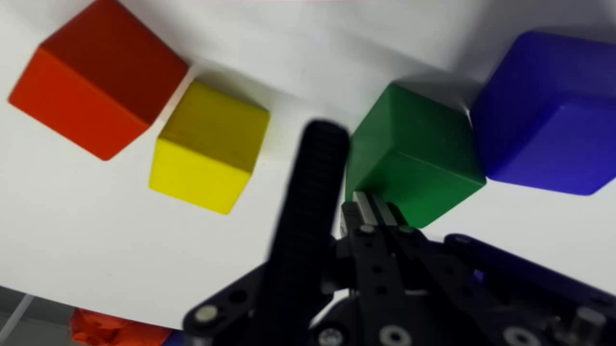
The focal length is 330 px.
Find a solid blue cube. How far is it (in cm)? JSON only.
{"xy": [553, 116], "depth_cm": 11.9}
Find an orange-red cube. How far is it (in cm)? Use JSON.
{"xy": [96, 81], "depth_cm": 14.2}
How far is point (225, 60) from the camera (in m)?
0.180
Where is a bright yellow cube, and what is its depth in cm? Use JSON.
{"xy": [207, 148], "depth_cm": 16.9}
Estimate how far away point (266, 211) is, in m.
0.294
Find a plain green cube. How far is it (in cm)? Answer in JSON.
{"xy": [418, 143], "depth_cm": 15.0}
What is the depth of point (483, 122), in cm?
16.3
